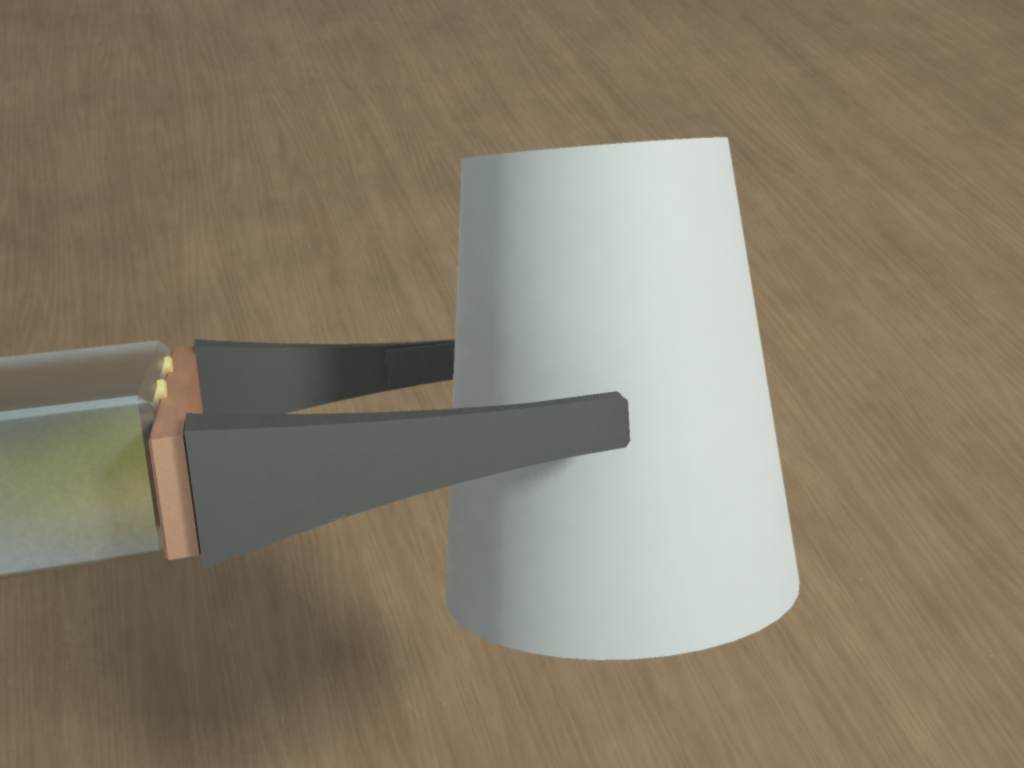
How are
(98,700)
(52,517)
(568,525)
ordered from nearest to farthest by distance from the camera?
1. (52,517)
2. (568,525)
3. (98,700)

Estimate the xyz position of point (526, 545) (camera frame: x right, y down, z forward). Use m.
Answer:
(0.003, 0.035, 0.229)

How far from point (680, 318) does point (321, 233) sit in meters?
0.468

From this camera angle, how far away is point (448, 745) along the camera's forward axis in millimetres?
405

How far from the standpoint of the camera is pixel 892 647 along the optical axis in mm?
434

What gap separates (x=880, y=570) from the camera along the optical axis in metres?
0.463

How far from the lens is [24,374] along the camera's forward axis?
22.5 centimetres

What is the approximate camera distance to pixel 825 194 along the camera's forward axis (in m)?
0.682

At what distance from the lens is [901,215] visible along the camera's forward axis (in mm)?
663

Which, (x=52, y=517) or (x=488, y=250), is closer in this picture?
(x=52, y=517)

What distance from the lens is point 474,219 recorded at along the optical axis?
23.4 cm

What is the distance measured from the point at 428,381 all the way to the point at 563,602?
87 millimetres

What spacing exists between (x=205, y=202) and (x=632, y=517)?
0.533 m

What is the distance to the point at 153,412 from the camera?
19.2cm

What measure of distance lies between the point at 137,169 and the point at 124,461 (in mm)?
578

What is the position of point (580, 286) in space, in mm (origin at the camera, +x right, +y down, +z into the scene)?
(14, -20, 219)

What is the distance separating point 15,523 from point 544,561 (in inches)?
4.08

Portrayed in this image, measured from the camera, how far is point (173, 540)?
0.582ft

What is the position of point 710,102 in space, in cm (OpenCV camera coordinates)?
(14.5, -20.6, 77.2)

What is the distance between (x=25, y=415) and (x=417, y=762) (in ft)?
0.857

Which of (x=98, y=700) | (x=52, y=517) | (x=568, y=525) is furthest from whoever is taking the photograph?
(x=98, y=700)

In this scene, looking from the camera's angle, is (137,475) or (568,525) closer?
(137,475)

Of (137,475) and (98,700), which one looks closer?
(137,475)
